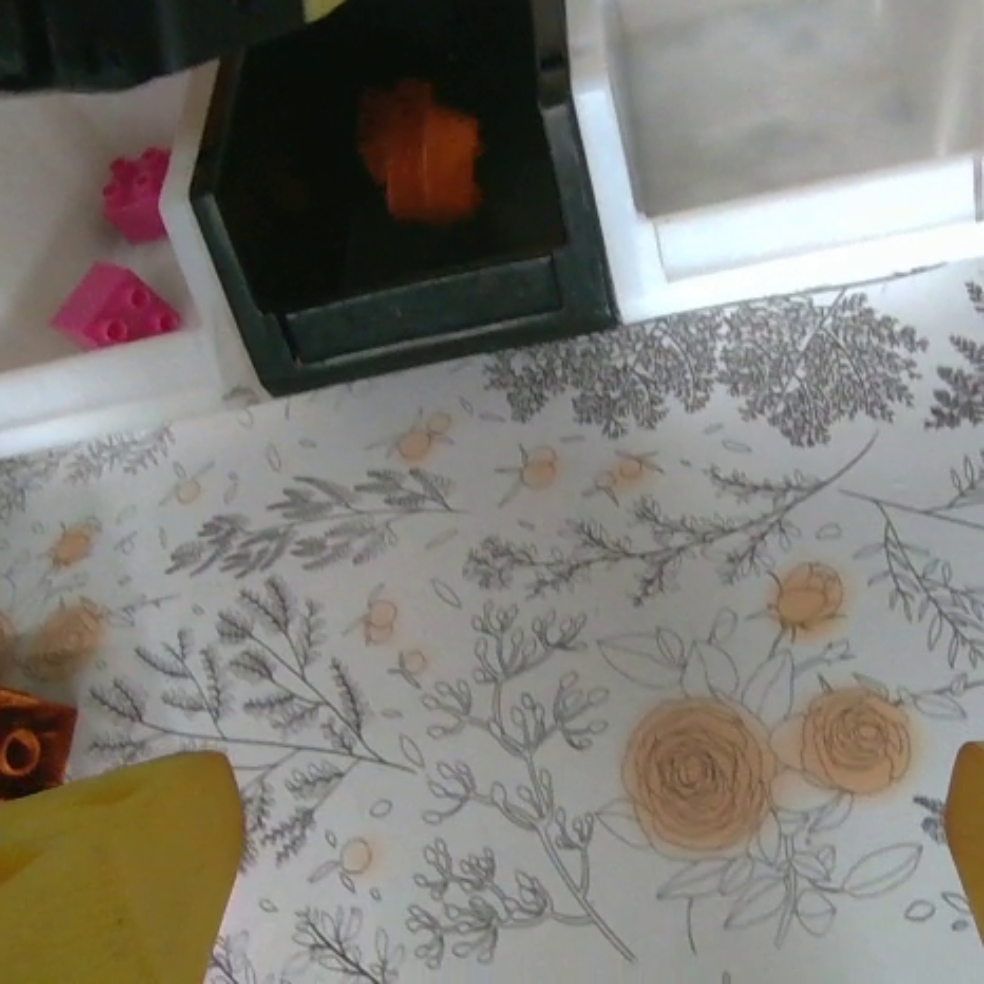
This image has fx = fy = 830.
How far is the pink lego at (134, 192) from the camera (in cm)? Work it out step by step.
Physical span ≈ 3.6 cm
Edge pixels: (133, 241), (135, 159)
Apparent span = sqrt((135 - 133)^2 + (241 - 159)^2) = 82 px
Distance from the camera = focal length * physical span / apparent span = 830 * 3.6 / 82 = 36.4 cm
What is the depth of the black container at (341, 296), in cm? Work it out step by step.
Physical span ≈ 11.8 cm
Edge pixels: (196, 207), (577, 131)
Apparent span = sqrt((577 - 196)^2 + (207 - 131)^2) = 389 px
Distance from the camera = focal length * physical span / apparent span = 830 * 11.8 / 389 = 25.2 cm
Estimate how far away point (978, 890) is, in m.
0.089
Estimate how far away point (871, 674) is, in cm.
21.5
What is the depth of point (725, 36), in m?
0.334
